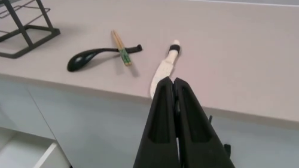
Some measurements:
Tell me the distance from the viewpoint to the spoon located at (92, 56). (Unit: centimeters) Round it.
I'd estimate 39 cm.
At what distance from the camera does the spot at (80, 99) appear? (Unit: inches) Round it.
The camera is 15 in from the spot at (80, 99).
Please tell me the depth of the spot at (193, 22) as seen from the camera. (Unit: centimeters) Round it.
It's roughly 57 cm from the lens.
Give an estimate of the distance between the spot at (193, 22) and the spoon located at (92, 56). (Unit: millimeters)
Estimated: 325 mm.
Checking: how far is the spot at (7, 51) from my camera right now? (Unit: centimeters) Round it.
Somewhere near 46 cm.
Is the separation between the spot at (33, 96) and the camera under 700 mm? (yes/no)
yes
